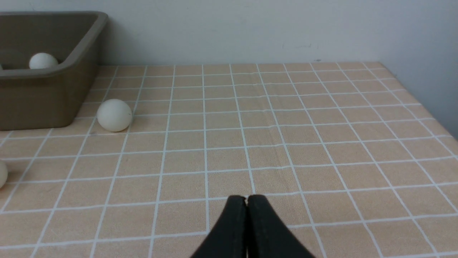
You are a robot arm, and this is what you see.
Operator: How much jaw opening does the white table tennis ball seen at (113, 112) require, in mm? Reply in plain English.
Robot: Looks like 40 millimetres.
